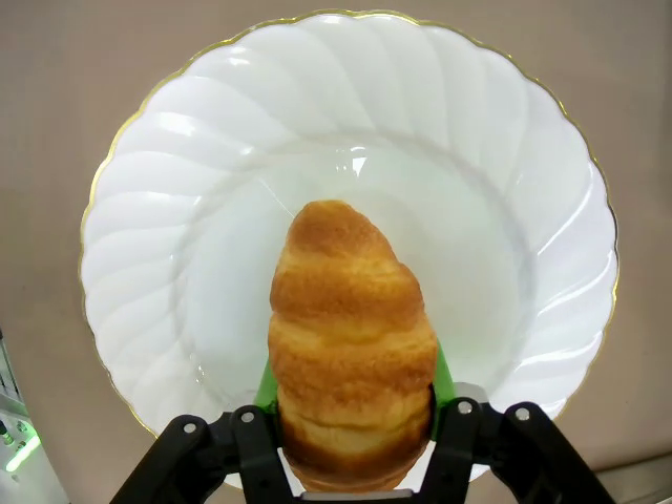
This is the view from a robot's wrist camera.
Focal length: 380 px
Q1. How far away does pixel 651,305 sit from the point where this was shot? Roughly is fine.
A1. 15 cm.

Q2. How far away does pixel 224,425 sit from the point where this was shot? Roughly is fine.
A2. 10 cm.

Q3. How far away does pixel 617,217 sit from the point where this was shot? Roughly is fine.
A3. 13 cm.

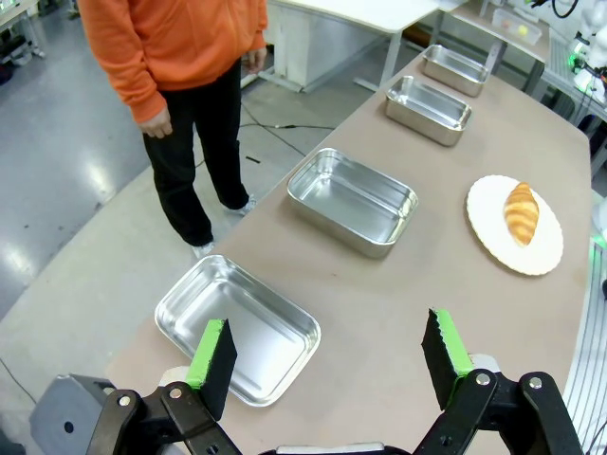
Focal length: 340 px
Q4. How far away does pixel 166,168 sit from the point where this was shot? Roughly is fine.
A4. 104 cm.

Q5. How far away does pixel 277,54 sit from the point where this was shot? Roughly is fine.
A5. 219 cm.

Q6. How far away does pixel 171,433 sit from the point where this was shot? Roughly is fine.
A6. 9 cm.

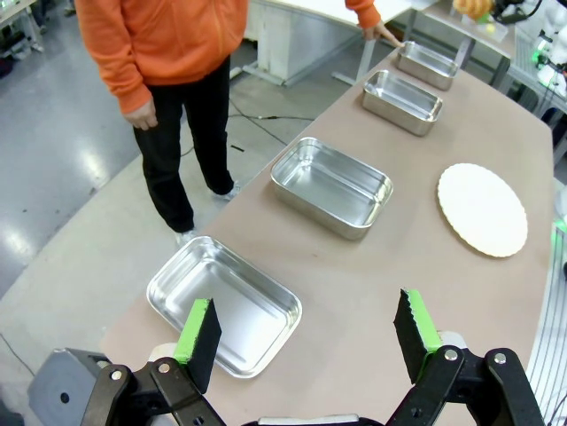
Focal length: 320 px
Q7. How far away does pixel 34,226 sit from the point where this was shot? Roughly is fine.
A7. 150 cm.

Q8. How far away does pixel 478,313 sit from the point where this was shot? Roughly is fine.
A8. 45 cm.

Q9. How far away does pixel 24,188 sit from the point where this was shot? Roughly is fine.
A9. 164 cm.

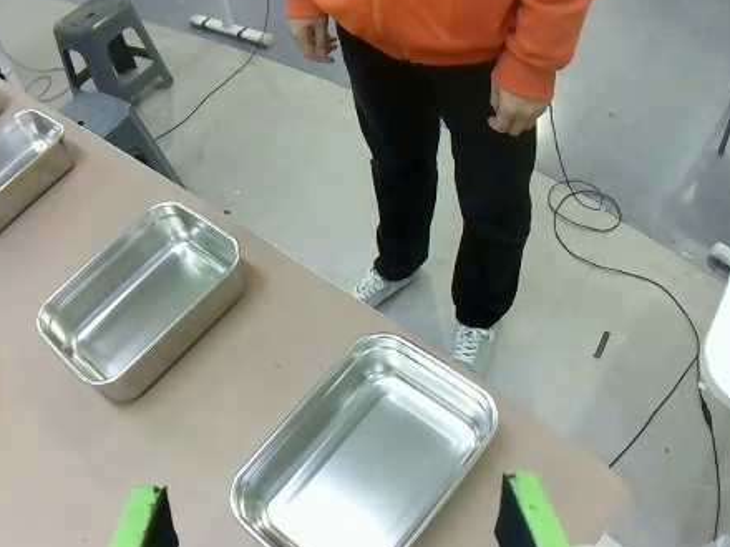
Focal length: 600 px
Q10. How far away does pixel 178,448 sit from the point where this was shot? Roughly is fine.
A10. 47 cm.

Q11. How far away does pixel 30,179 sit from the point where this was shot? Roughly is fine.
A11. 65 cm.

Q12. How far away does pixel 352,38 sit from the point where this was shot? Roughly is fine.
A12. 98 cm.

